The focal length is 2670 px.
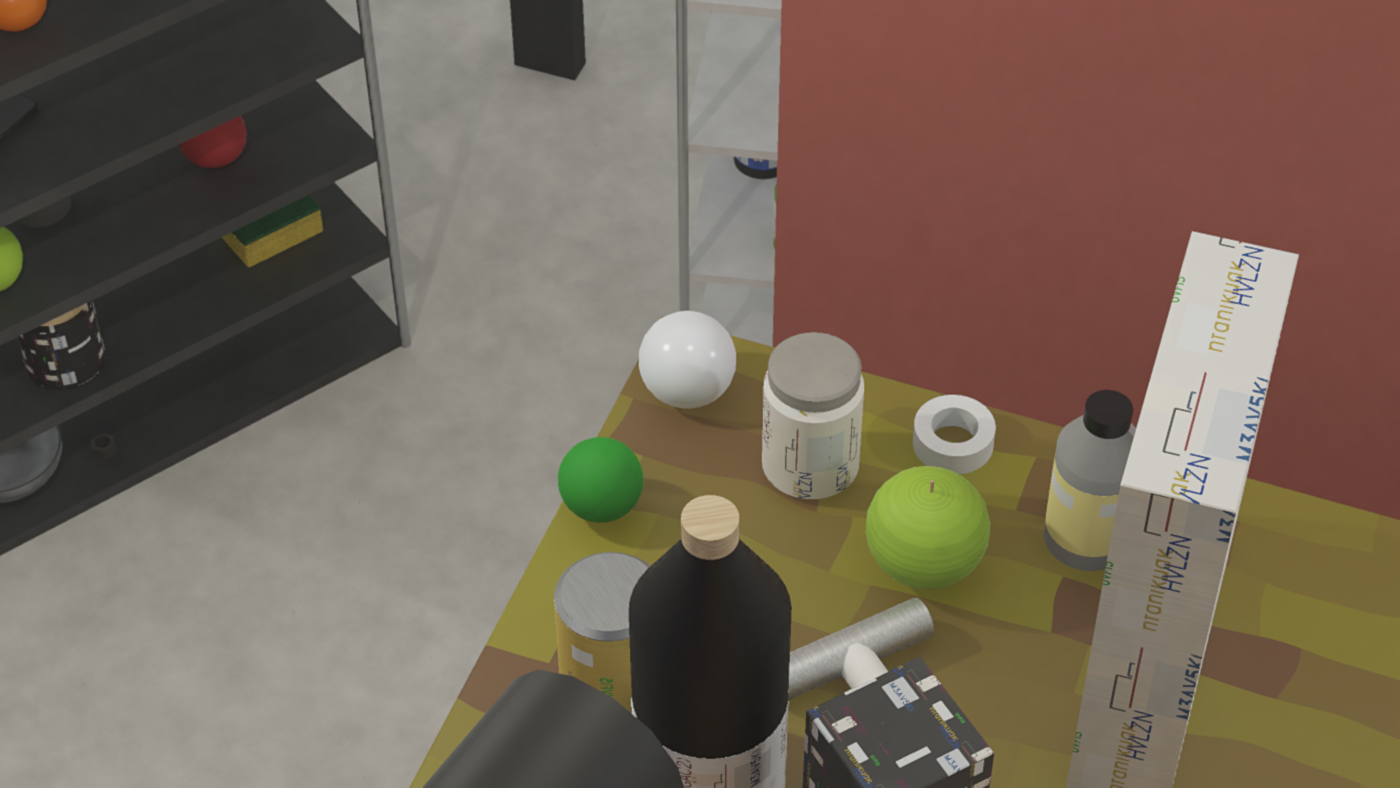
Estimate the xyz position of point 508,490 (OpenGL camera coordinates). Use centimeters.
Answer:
(-21.3, -10.8, -297.8)

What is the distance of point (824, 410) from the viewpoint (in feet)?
5.637

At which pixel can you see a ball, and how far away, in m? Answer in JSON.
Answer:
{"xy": [687, 359], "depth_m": 1.794}

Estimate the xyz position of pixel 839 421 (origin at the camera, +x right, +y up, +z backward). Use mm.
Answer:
(90, -18, -1728)

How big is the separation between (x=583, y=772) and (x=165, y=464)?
6.231 ft

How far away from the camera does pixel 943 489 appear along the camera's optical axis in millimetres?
1698

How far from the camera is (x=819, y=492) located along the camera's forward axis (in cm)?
177.6

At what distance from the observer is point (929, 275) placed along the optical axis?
7.157 feet

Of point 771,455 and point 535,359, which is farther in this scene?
point 535,359

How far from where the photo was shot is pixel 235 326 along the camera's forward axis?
9.594ft

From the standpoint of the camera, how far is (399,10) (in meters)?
3.524

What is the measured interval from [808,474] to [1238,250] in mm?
356

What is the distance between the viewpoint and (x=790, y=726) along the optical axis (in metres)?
1.666

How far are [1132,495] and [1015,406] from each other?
83.8 centimetres

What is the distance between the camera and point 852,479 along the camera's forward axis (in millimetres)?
1788

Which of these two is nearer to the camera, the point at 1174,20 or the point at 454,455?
the point at 1174,20

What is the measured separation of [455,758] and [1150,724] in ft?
1.711
